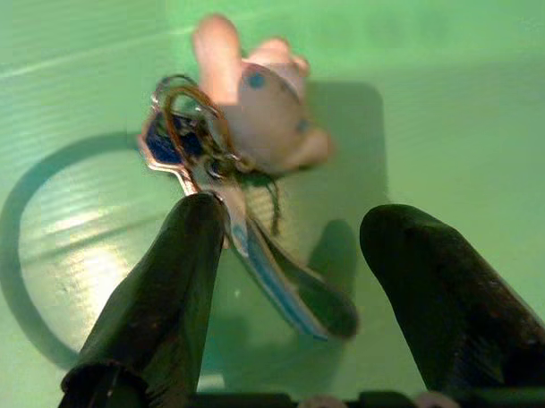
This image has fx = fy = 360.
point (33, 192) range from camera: 10.9 centimeters
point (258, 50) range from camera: 11.2 centimeters
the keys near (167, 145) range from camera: 10.6 centimeters
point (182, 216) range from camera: 8.3 centimeters
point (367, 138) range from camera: 13.0 centimeters
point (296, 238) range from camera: 11.7 centimeters
